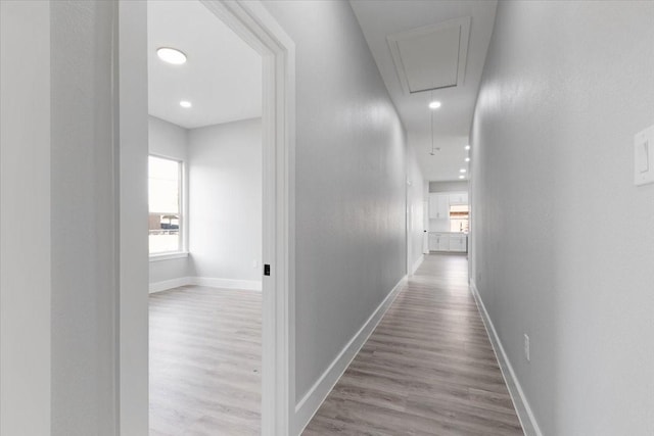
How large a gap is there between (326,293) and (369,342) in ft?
3.87

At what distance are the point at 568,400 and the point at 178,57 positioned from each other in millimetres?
4012

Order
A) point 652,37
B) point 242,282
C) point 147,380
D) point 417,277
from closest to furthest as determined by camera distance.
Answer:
point 652,37
point 147,380
point 242,282
point 417,277

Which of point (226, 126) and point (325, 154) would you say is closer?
point (325, 154)

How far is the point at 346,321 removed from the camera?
2443mm

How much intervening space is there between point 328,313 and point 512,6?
2398 millimetres

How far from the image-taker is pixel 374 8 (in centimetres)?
260

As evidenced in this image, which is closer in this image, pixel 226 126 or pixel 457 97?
pixel 457 97

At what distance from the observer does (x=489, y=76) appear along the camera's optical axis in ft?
10.1

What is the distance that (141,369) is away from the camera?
78cm

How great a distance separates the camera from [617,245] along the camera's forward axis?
78cm

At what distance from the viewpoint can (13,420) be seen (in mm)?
580

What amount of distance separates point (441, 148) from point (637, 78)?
7149 mm

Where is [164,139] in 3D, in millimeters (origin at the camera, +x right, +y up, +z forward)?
(-2823, 1363, 5234)

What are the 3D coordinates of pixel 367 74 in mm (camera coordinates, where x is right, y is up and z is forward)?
(420, 1498, 3143)

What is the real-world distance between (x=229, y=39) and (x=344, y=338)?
2938 millimetres

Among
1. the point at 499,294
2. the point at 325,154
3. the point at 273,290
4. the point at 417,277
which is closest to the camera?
the point at 273,290

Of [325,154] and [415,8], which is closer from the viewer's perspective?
[325,154]

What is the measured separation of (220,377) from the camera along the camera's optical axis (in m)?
2.27

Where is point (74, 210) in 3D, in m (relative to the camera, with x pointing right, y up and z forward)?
(-0.55, 0.02, 0.66)

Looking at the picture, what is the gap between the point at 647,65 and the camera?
0.65 meters

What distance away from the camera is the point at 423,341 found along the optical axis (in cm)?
291

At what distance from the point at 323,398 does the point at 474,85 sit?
4.17 meters
